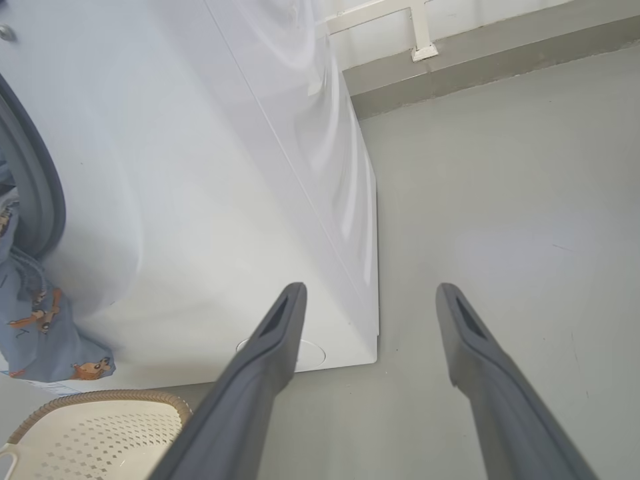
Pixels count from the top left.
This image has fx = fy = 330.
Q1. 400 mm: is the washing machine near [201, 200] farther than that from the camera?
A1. No

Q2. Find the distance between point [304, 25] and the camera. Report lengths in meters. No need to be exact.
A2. 0.39

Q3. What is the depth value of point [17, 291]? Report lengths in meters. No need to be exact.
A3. 0.32

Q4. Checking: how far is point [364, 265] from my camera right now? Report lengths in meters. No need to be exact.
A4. 0.45

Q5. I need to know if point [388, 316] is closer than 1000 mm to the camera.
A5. Yes

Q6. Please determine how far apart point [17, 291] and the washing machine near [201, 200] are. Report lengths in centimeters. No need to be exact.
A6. 22

